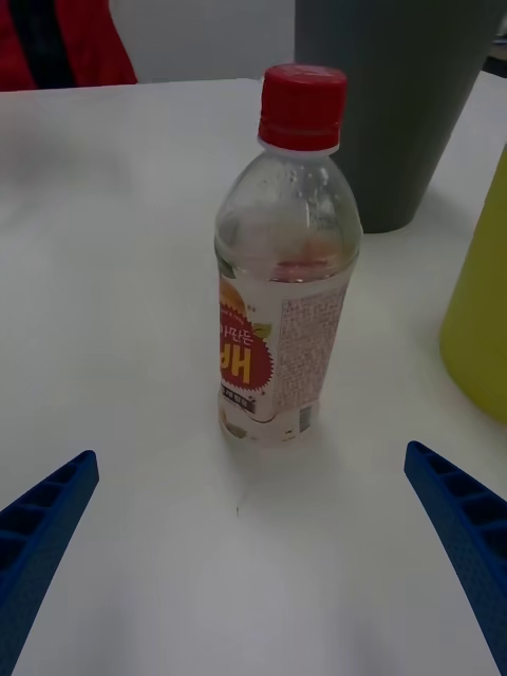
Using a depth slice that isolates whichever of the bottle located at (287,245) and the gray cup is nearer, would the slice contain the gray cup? no
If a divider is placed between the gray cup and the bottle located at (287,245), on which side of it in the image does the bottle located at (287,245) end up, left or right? left
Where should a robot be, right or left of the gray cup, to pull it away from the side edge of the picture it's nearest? left
